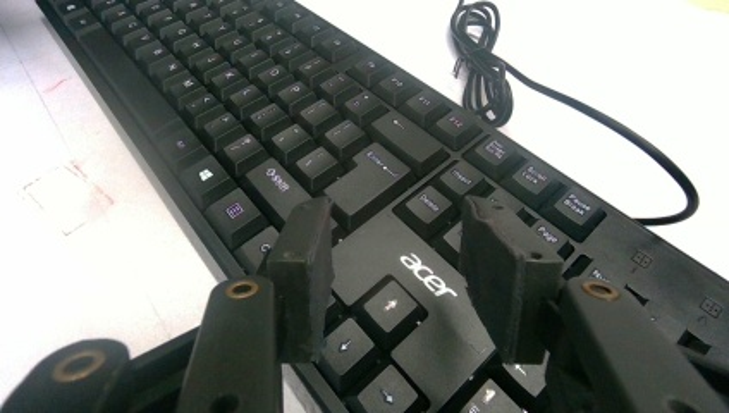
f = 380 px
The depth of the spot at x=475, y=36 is 9.7 inches.
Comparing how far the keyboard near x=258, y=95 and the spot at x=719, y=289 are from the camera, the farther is the keyboard near x=258, y=95.
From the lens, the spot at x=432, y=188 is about 5.8 inches away.
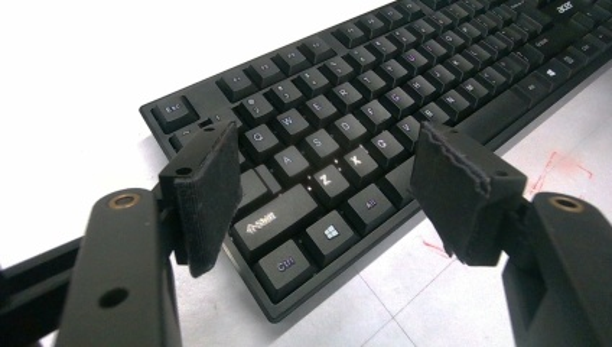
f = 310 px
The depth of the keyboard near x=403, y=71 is 7.4 inches.
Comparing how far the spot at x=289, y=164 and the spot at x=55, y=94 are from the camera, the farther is the spot at x=55, y=94.
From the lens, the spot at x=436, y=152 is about 3.8 inches away.
